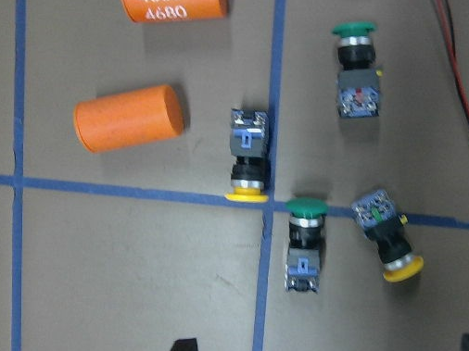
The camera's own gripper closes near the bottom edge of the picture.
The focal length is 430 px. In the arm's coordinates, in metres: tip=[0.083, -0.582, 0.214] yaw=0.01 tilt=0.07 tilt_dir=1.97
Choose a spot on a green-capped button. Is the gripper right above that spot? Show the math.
Green-capped button: pixel (303, 208)
Where the gripper would land: (315, 245)
Error right in the picture ≈ -0.010 m
Error up in the picture ≈ 0.033 m
Picture right, in the arm's axes = (cos(yaw), sin(yaw)) = (cos(0.01), sin(0.01)) = (1.000, 0.010)
Picture up, in the arm's axes = (-sin(yaw), cos(yaw)) = (-0.010, 1.000)
Move = error right × picture right + error up × picture up = -0.010 × (1.000, 0.010) + 0.033 × (-0.010, 1.000) = (-0.010, 0.033) m
Goal = tip + move = (0.083, -0.582) + (-0.010, 0.033) = (0.073, -0.549) m
Distance to move = √((-0.010)² + 0.033²) = 0.034 m
Lined up (within 0.02 m)? 0.034 ≥ 0.02, so no
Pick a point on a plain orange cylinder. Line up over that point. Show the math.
Plain orange cylinder: pixel (145, 116)
Where the gripper would land: (315, 245)
Error right in the picture ≈ -0.141 m
Error up in the picture ≈ 0.115 m
Picture right, in the arm's axes = (cos(yaw), sin(yaw)) = (cos(0.01), sin(0.01)) = (1.000, 0.010)
Picture up, in the arm's axes = (-sin(yaw), cos(yaw)) = (-0.010, 1.000)
Move = error right × picture right + error up × picture up = -0.141 × (1.000, 0.010) + 0.115 × (-0.010, 1.000) = (-0.142, 0.114) m
Goal = tip + move = (0.083, -0.582) + (-0.142, 0.114) = (-0.059, -0.468) m
Distance to move = √((-0.142)² + 0.114²) = 0.182 m
Lined up already (within 0.02 m)? 0.182 ≥ 0.02, so no
